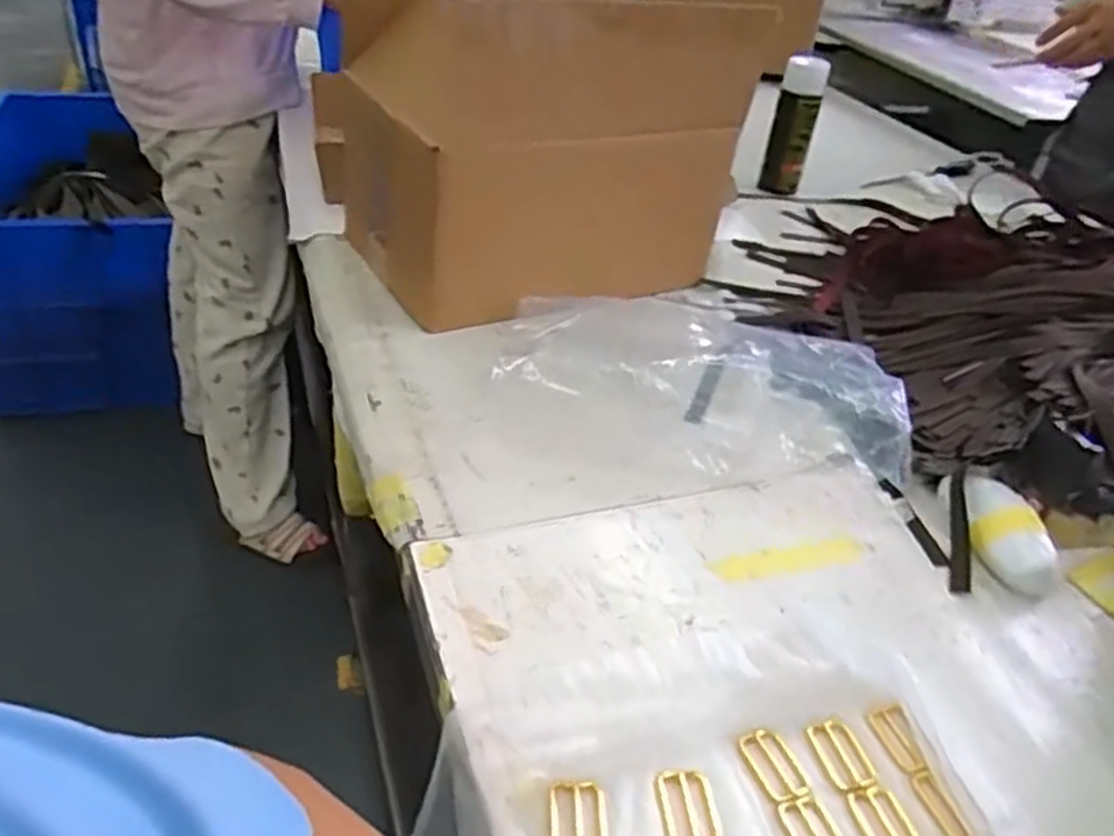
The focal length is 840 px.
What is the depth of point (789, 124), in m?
1.270
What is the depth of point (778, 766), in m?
0.501
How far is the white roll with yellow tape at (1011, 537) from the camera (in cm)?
68.2
